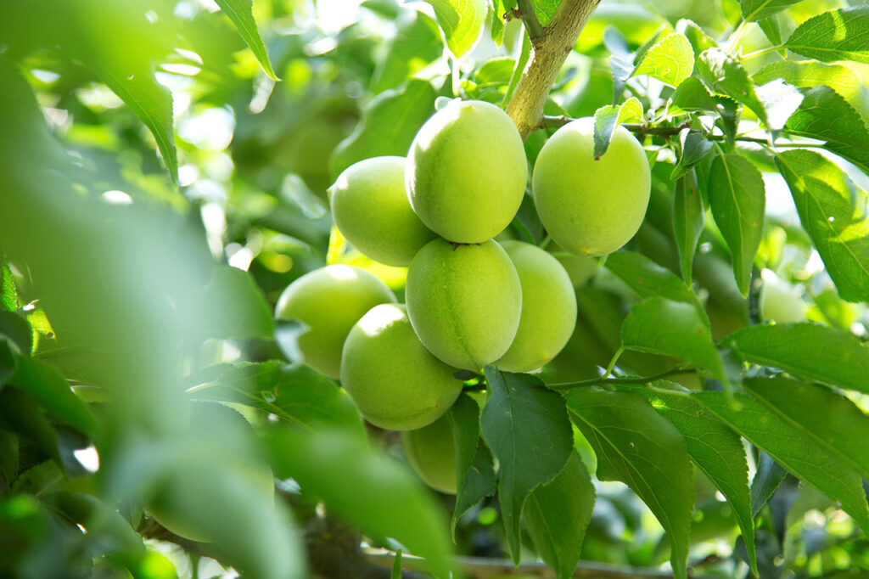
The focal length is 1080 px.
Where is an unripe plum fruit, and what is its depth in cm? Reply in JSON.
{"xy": [467, 172], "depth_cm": 34.3}
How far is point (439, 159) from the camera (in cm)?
34.5
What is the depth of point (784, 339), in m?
0.339
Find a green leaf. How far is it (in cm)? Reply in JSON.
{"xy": [523, 441], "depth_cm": 33.9}
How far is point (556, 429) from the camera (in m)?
0.346
